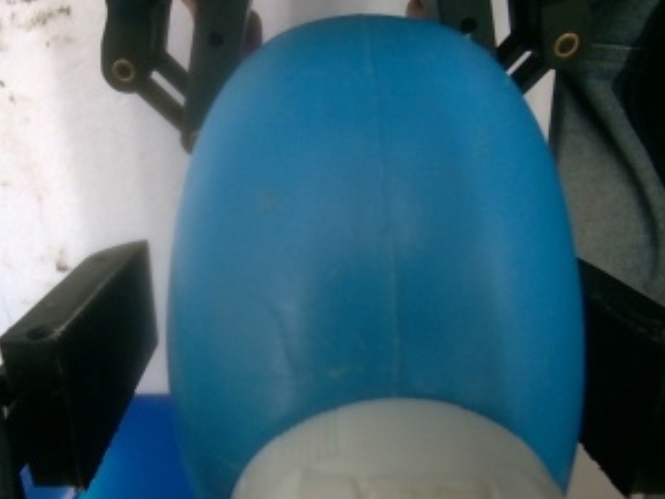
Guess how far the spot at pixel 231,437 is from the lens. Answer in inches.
2.4 in
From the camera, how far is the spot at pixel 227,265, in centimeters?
6.3 cm
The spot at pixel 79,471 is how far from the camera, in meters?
0.072 m
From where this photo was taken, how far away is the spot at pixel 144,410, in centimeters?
27.3 cm
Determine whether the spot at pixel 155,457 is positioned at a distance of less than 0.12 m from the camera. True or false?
False
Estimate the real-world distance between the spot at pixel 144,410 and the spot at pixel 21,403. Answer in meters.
0.229 m
